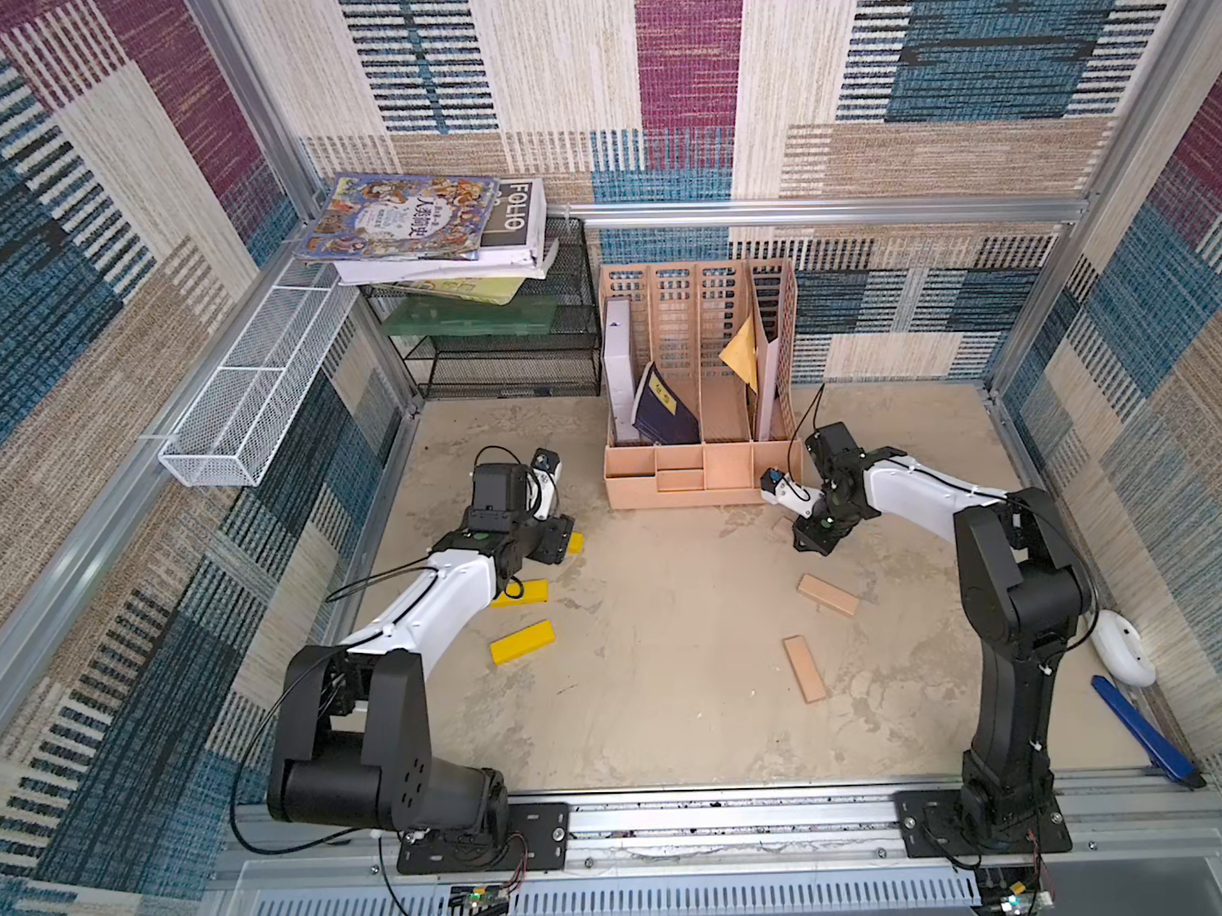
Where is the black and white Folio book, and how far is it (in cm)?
(514, 247), 80.6 cm
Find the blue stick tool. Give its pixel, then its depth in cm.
(1126, 717), 83.9 cm
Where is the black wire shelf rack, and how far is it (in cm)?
(541, 334), 95.9 cm
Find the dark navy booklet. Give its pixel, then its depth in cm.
(655, 400), 105.3 cm
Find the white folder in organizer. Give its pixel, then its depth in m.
(619, 345), 1.002 m
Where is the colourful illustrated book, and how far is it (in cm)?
(379, 224), 81.9 cm
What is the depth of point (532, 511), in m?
0.829
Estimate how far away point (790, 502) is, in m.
0.931
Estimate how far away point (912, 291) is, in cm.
111.0
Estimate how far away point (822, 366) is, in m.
1.245
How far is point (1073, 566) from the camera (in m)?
0.558
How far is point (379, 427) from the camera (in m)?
1.167
